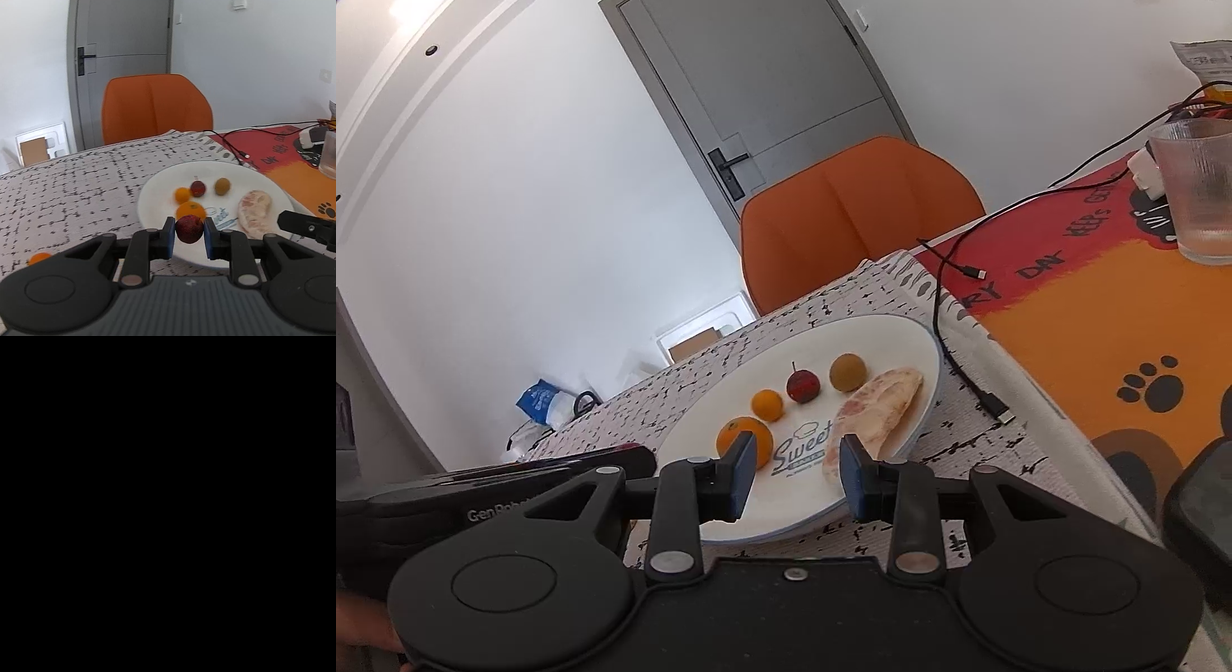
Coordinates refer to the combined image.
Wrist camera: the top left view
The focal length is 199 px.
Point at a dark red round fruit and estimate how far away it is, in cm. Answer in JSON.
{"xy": [189, 229], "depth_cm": 12.8}
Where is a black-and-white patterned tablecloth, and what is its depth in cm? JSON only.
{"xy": [59, 189], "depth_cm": 29.9}
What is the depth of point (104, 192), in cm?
30.0
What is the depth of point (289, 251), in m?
0.080
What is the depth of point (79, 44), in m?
1.081
